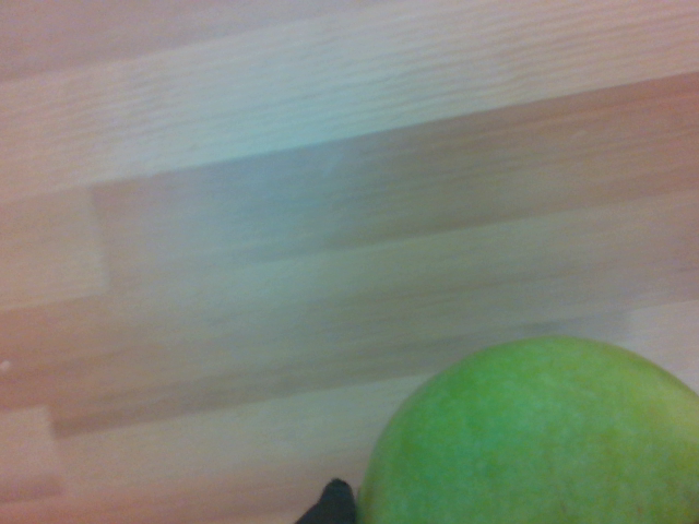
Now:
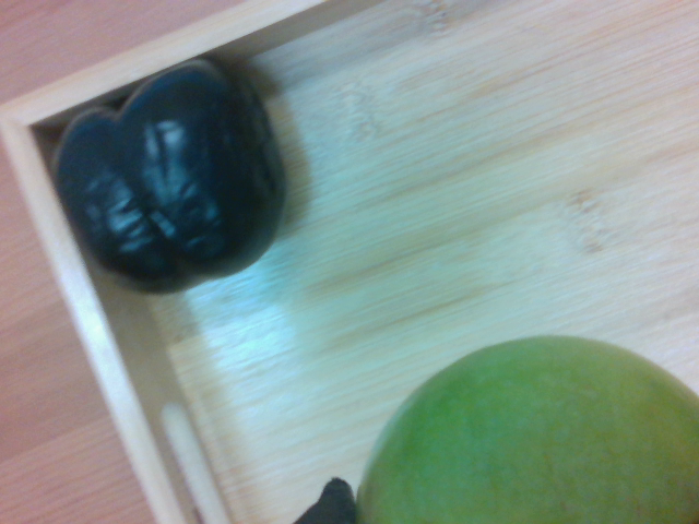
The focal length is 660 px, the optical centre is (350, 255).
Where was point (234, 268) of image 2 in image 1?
out of view
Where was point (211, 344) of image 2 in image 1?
out of view
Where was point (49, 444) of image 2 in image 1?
out of view
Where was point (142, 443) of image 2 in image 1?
out of view
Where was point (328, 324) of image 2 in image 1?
out of view
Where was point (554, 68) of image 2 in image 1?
out of view
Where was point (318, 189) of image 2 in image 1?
out of view
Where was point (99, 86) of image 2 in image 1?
out of view
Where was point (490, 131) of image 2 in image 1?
out of view
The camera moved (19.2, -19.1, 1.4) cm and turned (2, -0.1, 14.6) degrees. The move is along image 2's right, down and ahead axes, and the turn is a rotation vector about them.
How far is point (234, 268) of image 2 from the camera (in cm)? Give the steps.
Same point in image 1: out of view, so can't triangulate
Depth ≈ 19.8 cm
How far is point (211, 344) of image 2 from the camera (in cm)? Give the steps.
Same point in image 1: out of view, so can't triangulate
Depth ≈ 22.6 cm
